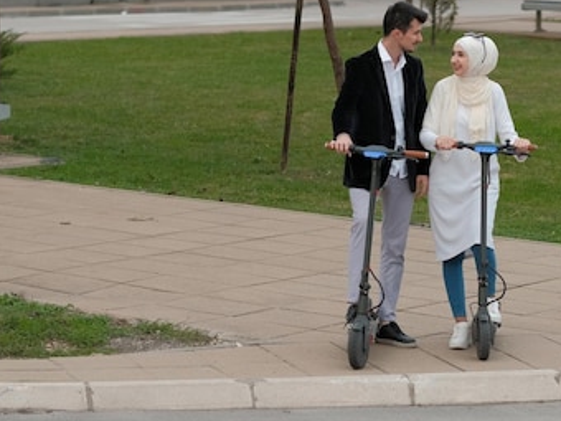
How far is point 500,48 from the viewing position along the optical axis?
29359 millimetres

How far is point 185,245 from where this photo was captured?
40.1 ft

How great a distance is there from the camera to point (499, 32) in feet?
110

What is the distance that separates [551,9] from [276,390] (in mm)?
25640

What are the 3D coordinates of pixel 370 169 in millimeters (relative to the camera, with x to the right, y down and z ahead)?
(458, -210, 9120)

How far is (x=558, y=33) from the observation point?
108ft

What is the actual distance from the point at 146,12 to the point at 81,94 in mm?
18192

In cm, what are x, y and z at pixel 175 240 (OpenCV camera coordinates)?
(-73, 21, 1243)

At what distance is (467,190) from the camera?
29.9 ft

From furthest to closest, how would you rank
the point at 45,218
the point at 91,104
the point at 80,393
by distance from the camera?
the point at 91,104 > the point at 45,218 > the point at 80,393

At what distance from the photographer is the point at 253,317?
9.88 metres

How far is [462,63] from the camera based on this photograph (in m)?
9.06

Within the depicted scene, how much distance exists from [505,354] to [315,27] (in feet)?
81.6

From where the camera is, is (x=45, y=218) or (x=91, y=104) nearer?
(x=45, y=218)

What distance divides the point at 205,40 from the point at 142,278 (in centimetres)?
1979

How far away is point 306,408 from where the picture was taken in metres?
8.43

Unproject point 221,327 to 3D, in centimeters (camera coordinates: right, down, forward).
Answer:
(-31, 63, 961)

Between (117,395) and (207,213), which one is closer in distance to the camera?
(117,395)

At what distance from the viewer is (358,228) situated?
918 cm

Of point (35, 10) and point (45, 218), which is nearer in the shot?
point (45, 218)

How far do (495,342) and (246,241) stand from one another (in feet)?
10.8

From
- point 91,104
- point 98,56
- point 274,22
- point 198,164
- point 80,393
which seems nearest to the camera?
point 80,393

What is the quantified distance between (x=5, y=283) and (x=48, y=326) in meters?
1.49
